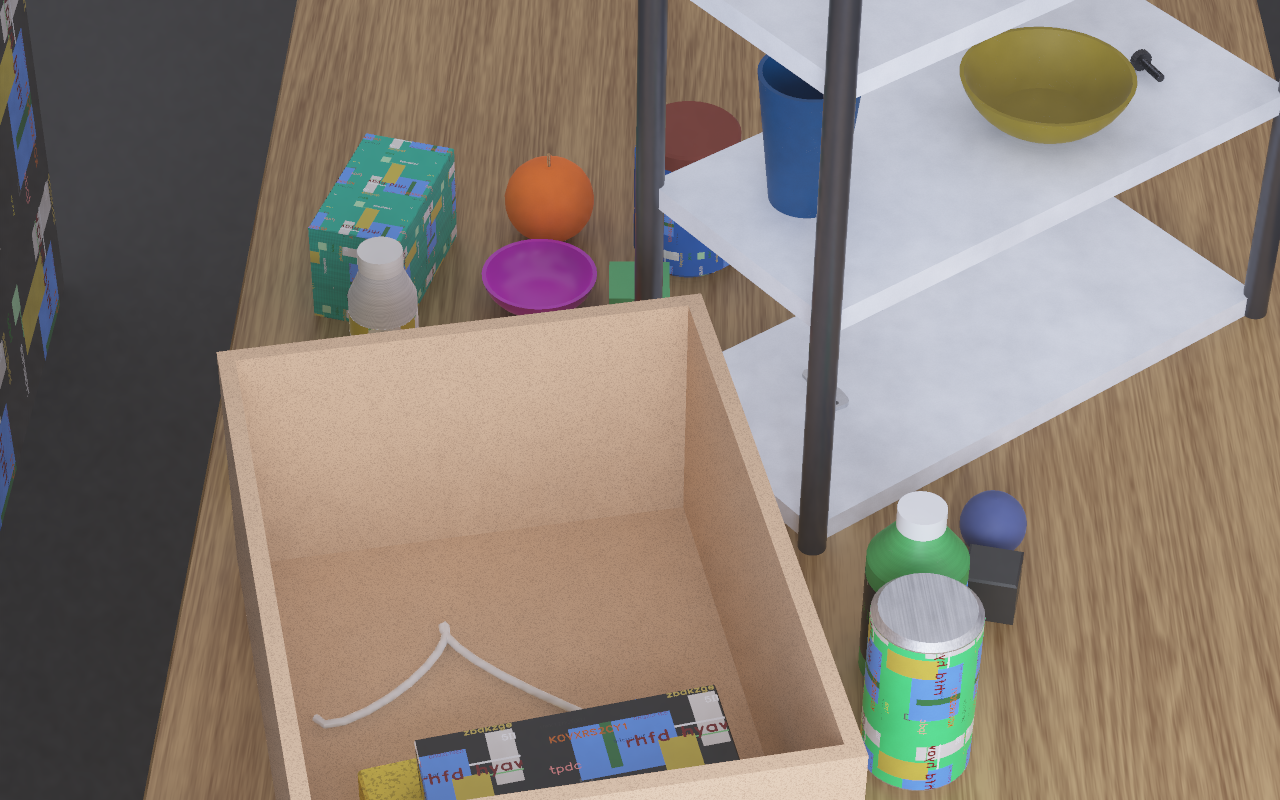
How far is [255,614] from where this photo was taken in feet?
5.83

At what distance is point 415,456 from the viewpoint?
76.81 inches

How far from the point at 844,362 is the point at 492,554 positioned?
296mm

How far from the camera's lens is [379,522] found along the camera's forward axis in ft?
6.50

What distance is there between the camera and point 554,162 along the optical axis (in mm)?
2223

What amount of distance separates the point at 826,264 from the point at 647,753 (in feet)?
1.03

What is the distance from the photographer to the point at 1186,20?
8.140 ft

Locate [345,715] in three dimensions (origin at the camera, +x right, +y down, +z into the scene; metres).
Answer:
(-0.178, 0.191, 1.879)

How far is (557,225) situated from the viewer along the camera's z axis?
2.21 metres

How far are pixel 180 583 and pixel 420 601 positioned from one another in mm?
931

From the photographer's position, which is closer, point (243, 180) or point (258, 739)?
point (258, 739)

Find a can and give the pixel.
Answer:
(921,680)

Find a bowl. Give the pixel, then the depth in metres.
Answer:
(539,276), 2.210 metres

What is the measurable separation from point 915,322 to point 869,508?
0.19m

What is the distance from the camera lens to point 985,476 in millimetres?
2057

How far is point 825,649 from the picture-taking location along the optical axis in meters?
1.69

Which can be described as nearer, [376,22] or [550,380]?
[550,380]

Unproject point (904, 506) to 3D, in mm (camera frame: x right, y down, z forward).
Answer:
(156, 63, 1840)
